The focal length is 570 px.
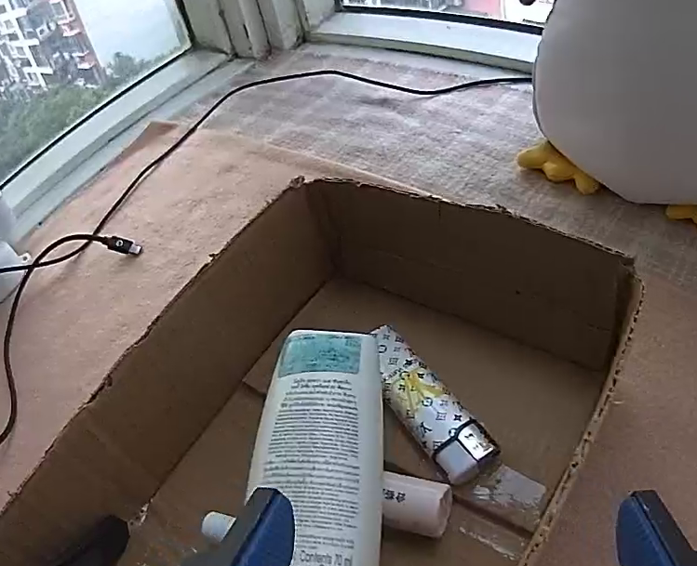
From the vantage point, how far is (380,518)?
0.591 feet

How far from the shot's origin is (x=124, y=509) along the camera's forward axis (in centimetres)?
23.1

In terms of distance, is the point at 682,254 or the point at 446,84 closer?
the point at 682,254

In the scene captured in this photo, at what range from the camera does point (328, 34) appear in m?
0.55

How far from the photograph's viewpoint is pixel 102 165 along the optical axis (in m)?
0.49

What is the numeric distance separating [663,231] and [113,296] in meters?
0.34

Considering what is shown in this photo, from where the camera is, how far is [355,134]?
42.0 cm

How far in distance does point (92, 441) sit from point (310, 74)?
0.38 meters

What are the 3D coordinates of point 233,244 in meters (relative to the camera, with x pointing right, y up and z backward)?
(-0.051, 0.017, -0.253)

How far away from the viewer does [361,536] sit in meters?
0.17

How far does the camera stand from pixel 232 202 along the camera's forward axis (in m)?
0.39

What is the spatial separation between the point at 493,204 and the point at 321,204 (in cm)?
11.1

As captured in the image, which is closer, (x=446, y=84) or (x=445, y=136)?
(x=445, y=136)

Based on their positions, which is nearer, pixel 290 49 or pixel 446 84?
pixel 446 84

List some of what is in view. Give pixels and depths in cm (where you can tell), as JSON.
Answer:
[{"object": "cardboard box", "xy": [600, 382]}, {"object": "patterned lighter", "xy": [437, 410], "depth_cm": 22.0}]

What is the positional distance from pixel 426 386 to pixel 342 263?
0.09m

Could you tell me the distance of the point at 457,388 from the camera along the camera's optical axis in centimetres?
24.1

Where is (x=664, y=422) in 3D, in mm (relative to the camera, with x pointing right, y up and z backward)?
(131, -57, -209)
